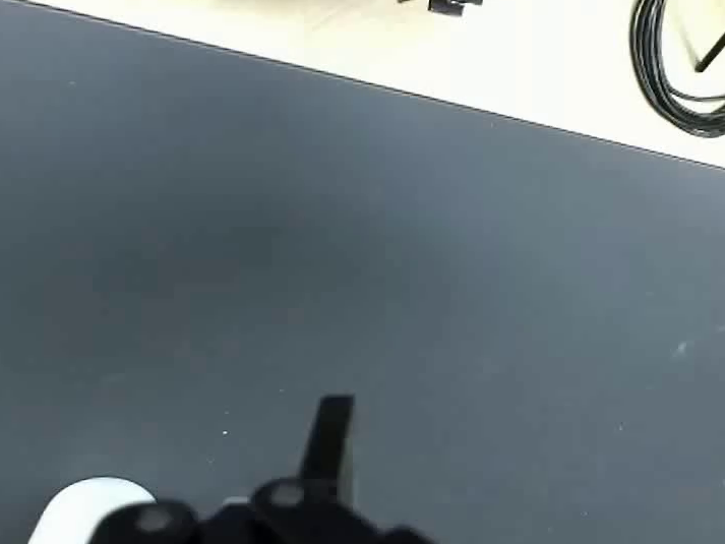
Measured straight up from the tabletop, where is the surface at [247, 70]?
0.0 centimetres

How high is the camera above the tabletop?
41.8 centimetres

